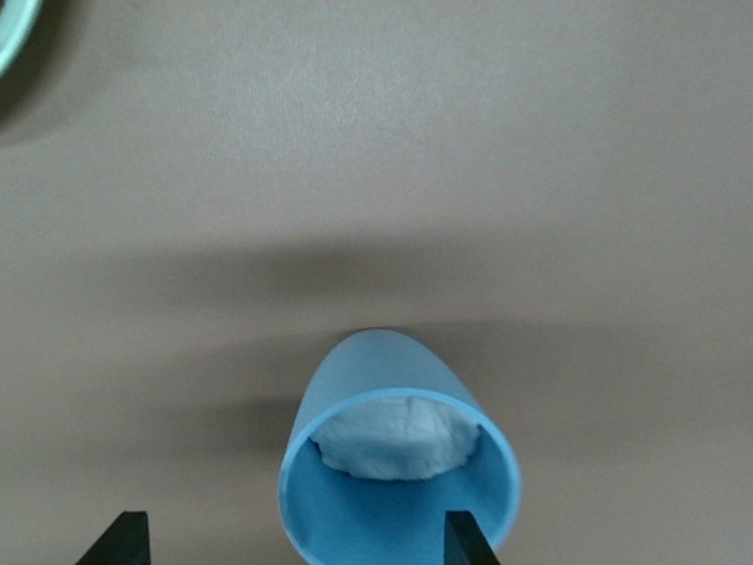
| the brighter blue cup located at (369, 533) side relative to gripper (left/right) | right |
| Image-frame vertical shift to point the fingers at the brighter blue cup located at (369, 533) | down |
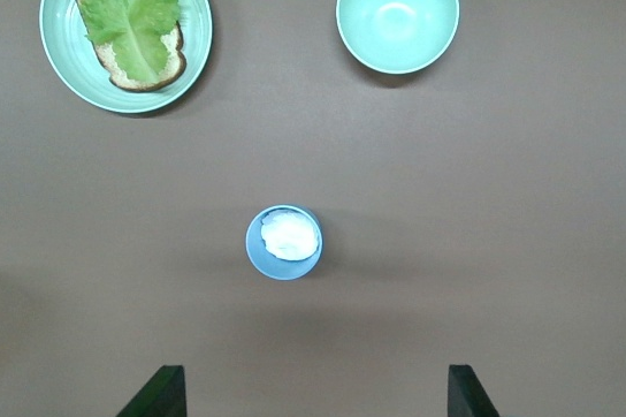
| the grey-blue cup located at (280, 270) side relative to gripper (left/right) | left |
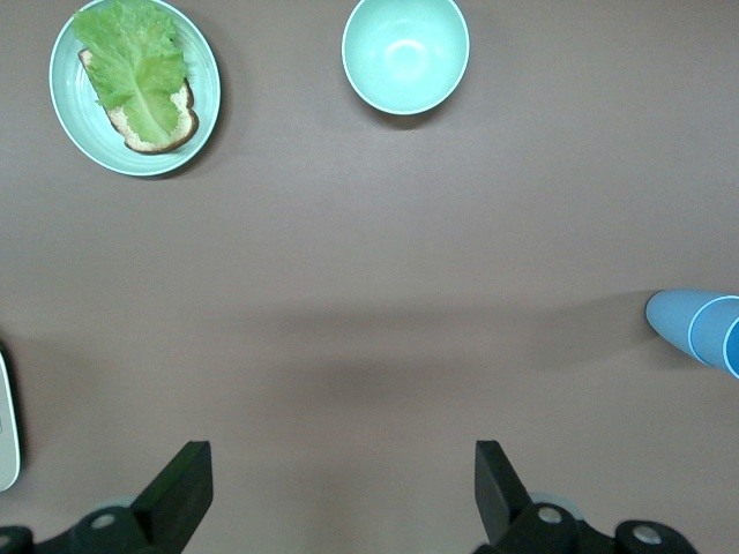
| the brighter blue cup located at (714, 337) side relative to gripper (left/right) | right |
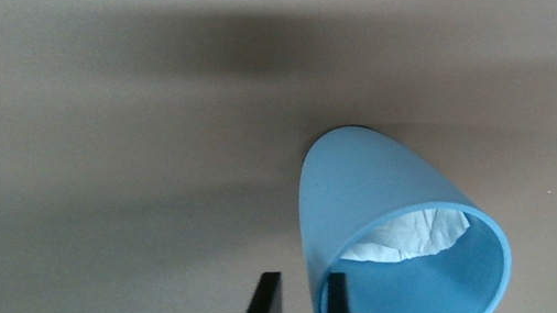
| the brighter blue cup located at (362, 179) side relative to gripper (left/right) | right |
